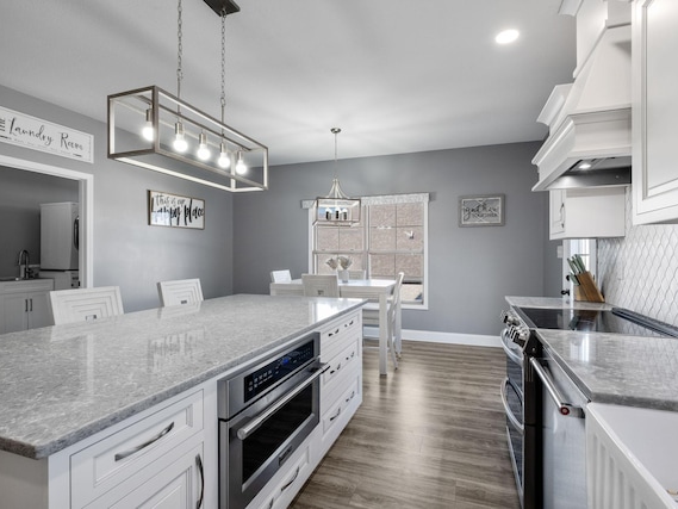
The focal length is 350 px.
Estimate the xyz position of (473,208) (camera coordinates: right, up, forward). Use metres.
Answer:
(1.78, 0.61, 4.54)

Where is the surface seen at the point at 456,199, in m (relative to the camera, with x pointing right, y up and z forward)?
(1.59, 0.74, 4.63)

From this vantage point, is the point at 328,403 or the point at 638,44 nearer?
the point at 638,44

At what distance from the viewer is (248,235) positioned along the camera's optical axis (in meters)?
5.79

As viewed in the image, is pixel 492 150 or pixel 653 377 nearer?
pixel 653 377

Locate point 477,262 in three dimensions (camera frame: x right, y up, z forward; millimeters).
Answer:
(1821, -109, 4530)

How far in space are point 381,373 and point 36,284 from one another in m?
3.88

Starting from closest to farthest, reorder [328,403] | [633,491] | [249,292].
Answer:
[633,491]
[328,403]
[249,292]

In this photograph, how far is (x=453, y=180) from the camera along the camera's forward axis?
183 inches

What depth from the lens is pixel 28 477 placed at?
0.69 m

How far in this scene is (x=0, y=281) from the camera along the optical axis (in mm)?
3627

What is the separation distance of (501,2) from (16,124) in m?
3.88

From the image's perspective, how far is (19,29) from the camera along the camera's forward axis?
7.38 ft

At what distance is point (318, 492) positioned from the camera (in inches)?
69.8

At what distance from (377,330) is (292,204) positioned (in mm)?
2328

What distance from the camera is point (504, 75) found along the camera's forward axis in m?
2.74

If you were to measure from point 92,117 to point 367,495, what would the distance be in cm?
425

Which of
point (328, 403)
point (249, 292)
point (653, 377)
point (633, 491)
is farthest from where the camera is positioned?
point (249, 292)

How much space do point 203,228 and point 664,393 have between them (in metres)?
5.32

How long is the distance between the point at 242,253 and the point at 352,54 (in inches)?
158

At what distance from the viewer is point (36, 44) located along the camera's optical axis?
2.42 meters

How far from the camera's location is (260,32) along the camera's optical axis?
88.9 inches

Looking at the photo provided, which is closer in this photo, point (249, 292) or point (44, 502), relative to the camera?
point (44, 502)
